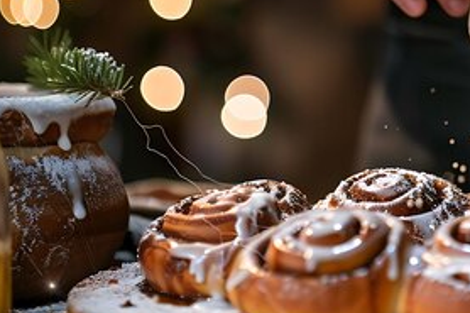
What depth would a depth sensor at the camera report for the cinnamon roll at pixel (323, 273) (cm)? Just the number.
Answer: 102.4
